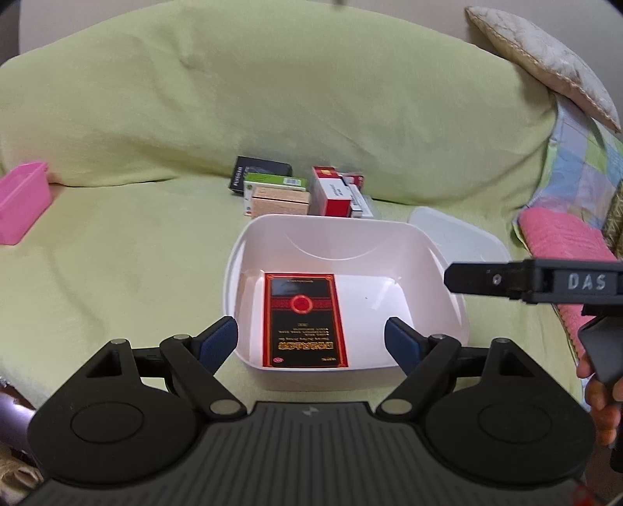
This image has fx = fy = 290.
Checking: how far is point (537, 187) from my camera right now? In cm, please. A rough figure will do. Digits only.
61

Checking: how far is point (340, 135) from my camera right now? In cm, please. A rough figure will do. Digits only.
58

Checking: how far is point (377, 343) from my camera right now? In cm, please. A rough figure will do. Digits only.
41

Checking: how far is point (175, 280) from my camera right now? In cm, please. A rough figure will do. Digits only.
46

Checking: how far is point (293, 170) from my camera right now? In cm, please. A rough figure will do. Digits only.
64

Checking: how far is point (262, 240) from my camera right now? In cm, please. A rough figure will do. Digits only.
41

